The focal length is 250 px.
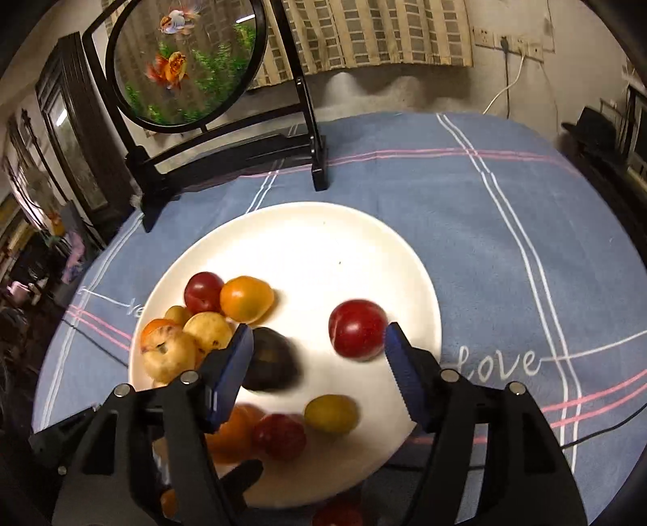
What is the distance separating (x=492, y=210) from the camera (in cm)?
20.7

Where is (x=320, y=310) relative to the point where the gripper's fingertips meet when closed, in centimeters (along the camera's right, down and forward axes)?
(-0.1, -0.1, 6.2)

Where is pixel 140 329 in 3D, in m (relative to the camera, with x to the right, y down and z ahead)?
(-0.171, 0.062, 0.187)

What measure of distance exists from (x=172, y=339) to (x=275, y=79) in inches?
32.50

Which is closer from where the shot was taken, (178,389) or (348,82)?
(178,389)

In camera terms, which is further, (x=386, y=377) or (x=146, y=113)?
(x=146, y=113)

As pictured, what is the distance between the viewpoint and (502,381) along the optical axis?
0.383ft

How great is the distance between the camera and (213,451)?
0.105m

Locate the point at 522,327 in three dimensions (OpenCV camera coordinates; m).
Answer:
(0.147, 0.046, 0.133)

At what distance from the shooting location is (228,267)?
0.241m

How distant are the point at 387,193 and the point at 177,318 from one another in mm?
252

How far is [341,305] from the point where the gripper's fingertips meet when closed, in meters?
0.027

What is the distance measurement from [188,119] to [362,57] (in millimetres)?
639

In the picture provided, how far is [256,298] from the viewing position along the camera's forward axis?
18.1 cm

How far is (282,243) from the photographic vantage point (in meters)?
0.240

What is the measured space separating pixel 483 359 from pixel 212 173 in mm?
446

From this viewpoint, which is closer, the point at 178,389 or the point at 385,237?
the point at 178,389

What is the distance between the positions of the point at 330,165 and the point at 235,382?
32.7 cm

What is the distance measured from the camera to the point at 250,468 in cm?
8.5

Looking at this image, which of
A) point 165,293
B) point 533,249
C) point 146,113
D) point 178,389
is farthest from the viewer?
point 146,113

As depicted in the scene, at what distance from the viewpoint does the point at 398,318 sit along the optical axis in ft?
0.531

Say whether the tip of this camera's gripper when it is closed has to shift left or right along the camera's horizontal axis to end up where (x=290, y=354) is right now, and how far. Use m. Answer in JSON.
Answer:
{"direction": "left", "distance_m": 0.022}

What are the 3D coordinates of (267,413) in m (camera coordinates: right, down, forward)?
(-0.037, 0.102, 0.146)

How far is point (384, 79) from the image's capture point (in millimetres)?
710

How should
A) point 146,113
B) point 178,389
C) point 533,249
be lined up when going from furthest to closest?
point 146,113 > point 533,249 > point 178,389

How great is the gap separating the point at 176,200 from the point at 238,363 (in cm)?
44.2

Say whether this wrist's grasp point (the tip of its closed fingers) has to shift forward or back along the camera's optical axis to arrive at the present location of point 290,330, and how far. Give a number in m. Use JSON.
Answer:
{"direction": "forward", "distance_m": 0.056}
